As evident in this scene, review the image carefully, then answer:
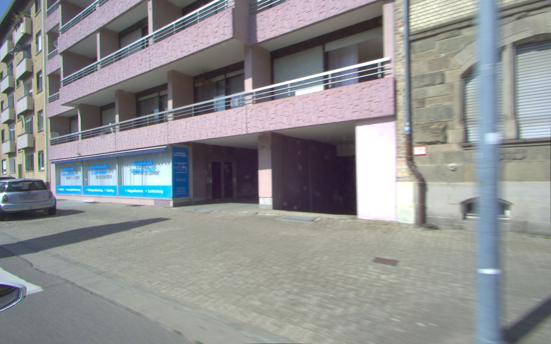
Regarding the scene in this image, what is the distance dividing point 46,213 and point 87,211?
1390 mm

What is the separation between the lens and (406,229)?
6430mm

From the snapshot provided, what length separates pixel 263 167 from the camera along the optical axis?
10.4 metres

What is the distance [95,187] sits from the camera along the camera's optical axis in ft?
52.4

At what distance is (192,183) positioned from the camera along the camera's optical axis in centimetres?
1269

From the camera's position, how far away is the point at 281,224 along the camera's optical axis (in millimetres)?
7374

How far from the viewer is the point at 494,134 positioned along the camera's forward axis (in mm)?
2193

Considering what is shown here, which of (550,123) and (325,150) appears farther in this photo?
(325,150)

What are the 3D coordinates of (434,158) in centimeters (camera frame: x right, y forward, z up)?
(360, 638, 41)

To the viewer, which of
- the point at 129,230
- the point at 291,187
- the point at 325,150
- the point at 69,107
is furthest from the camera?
the point at 69,107

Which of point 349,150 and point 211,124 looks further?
point 349,150

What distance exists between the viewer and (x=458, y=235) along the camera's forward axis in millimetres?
5769

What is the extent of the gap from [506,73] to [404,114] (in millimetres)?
4783

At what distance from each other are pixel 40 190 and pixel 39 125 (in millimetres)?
14463

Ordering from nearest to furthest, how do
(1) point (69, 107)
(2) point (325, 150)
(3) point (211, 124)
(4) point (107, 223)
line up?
(4) point (107, 223) → (3) point (211, 124) → (2) point (325, 150) → (1) point (69, 107)

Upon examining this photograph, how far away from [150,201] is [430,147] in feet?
37.5

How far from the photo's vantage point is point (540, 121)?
555 centimetres

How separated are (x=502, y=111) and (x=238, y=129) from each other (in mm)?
8137

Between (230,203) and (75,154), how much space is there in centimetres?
1140

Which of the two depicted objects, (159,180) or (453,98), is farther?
(159,180)

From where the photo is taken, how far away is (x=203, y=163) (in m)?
13.1

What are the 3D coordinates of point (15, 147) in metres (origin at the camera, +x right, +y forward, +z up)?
(-23.09, 24.96, 2.54)

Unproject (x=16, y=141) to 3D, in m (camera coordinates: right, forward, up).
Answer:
(-23.05, 25.08, 3.07)
